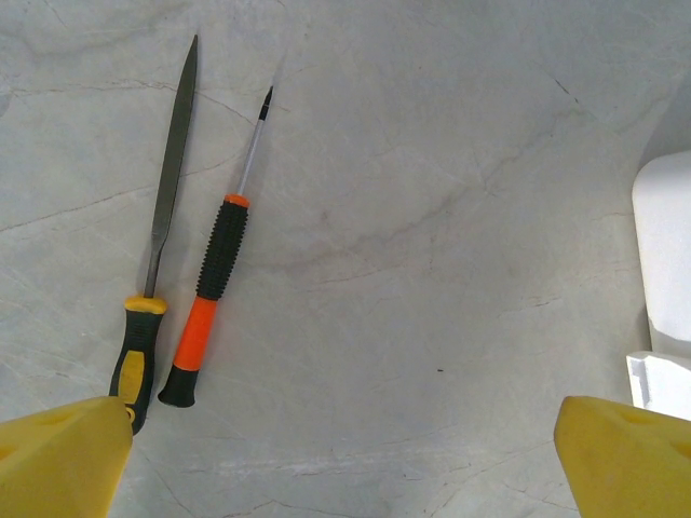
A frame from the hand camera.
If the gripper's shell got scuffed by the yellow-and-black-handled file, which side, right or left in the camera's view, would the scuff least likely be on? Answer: Right
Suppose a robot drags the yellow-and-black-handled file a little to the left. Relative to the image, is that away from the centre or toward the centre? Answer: Away from the centre
